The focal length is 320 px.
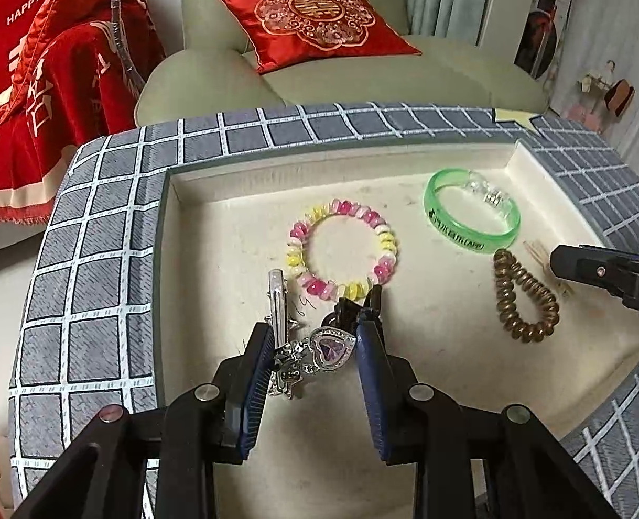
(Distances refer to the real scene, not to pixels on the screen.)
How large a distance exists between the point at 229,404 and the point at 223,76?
580mm

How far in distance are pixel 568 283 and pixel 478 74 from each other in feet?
2.297

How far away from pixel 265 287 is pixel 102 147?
0.736ft

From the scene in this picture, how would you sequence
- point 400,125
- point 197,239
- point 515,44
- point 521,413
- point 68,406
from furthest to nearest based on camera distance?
point 515,44, point 400,125, point 197,239, point 68,406, point 521,413

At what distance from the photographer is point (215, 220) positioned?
199 millimetres

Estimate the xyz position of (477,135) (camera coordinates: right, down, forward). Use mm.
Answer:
(172, -133, 303)

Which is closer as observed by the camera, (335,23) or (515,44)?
(335,23)

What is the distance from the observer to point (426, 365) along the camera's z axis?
150 mm

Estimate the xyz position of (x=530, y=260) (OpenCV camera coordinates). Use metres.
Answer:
(0.150, 0.002, 0.195)

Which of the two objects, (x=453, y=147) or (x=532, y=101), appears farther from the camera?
(x=532, y=101)

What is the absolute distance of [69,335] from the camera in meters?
0.141

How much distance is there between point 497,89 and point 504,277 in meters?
0.685

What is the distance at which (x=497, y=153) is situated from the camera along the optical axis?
243 mm

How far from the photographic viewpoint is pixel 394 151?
0.218 m

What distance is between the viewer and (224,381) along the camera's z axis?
86 millimetres

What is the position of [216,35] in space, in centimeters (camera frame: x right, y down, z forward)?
(-30.1, -65.2, 74.3)

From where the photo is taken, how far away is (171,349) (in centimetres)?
12.8

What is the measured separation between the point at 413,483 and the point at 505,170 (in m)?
0.266

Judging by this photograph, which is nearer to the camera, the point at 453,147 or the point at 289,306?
the point at 289,306

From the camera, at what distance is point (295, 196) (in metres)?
0.215

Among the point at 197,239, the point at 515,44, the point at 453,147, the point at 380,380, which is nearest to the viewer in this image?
the point at 380,380

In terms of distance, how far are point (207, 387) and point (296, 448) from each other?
68mm

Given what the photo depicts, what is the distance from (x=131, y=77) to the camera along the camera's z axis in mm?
523
